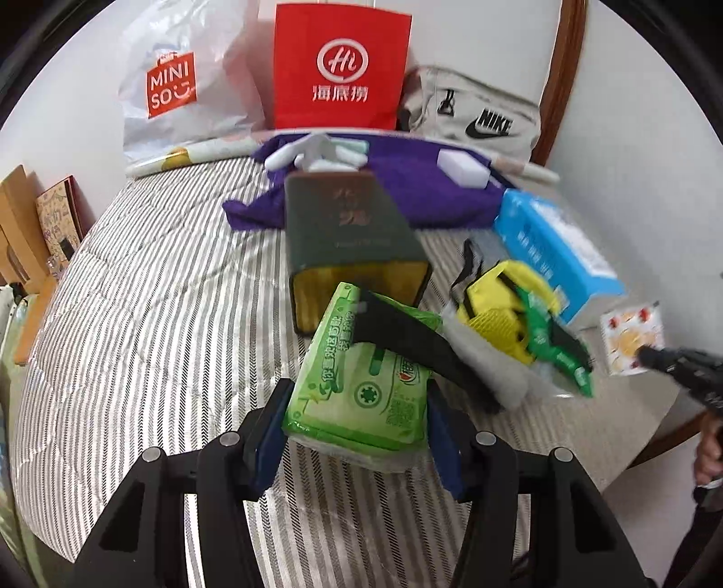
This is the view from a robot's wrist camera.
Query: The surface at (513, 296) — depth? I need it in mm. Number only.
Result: 179
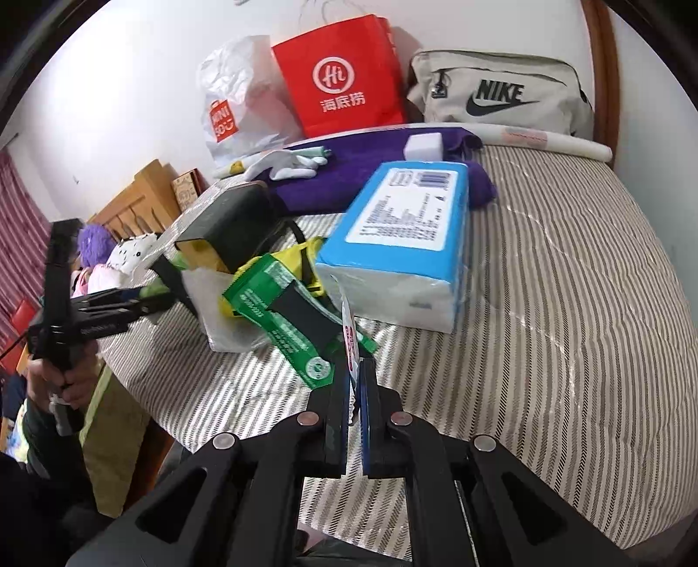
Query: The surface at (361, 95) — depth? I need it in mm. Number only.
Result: 425
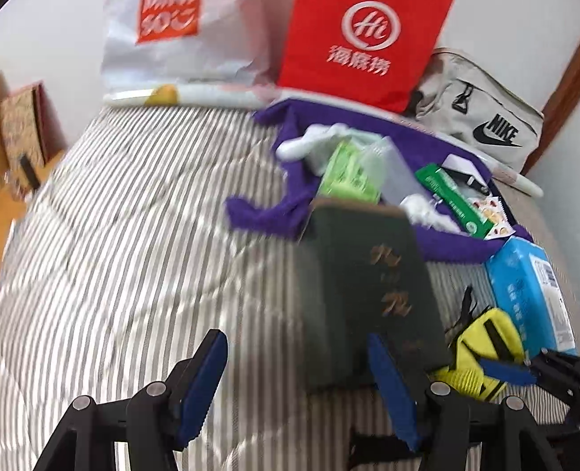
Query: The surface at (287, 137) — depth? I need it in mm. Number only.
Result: 277
